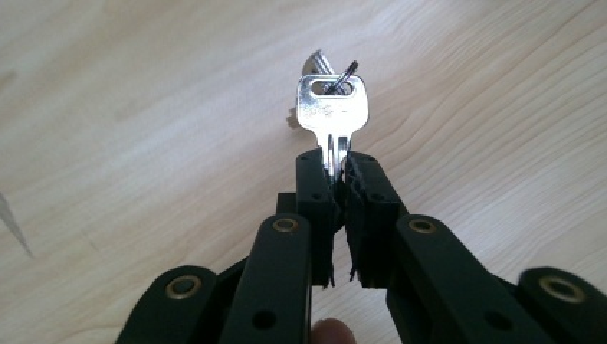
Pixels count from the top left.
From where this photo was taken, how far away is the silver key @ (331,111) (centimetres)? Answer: 12.5 centimetres.
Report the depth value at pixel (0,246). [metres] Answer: 0.186 metres.
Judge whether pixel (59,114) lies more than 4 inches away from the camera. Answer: Yes.
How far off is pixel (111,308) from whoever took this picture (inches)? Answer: 7.5 inches.
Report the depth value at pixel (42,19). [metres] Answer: 0.179 metres.
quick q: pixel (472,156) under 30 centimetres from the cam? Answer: Yes.
